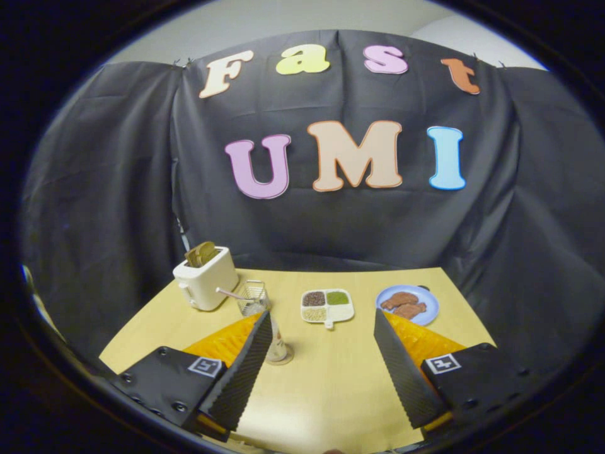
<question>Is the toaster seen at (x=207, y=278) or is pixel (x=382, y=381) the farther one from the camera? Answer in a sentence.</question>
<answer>Comparing how far the toaster seen at (x=207, y=278) and pixel (x=382, y=381) are from the camera, the farther is the toaster seen at (x=207, y=278).</answer>
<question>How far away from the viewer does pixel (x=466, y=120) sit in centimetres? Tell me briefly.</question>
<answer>Pixel (x=466, y=120) lies at roughly 50.8 centimeters from the camera.</answer>
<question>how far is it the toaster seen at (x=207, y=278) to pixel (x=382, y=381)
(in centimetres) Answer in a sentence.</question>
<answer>The toaster seen at (x=207, y=278) and pixel (x=382, y=381) sit about 57.5 centimeters from each other.</answer>
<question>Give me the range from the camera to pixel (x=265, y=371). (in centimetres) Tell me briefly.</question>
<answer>Measured from the camera, pixel (x=265, y=371) is 36.2 centimeters away.</answer>
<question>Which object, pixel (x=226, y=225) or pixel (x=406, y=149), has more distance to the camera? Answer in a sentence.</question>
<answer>When pixel (x=226, y=225) and pixel (x=406, y=149) are compared by camera distance, the farther is pixel (x=226, y=225).</answer>
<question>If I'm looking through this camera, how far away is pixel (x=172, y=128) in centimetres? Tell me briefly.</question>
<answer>The range from the camera to pixel (x=172, y=128) is 87.3 centimeters.</answer>
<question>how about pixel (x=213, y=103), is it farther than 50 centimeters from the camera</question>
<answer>yep</answer>
